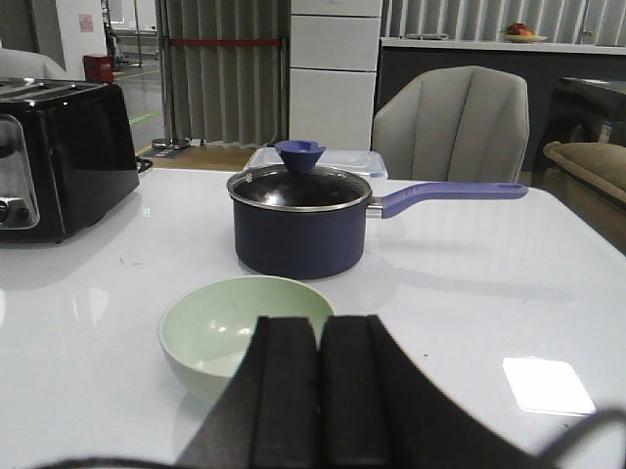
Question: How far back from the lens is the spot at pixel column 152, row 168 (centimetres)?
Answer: 93 cm.

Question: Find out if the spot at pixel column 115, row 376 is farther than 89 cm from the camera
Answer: No.

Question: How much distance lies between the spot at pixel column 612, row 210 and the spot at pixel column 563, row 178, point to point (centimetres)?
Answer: The distance is about 29 cm.

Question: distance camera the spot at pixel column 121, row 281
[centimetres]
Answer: 53 cm.

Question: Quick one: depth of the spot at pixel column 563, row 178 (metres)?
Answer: It's roughly 1.54 m from the lens.

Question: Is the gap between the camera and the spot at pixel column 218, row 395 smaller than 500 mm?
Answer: Yes.

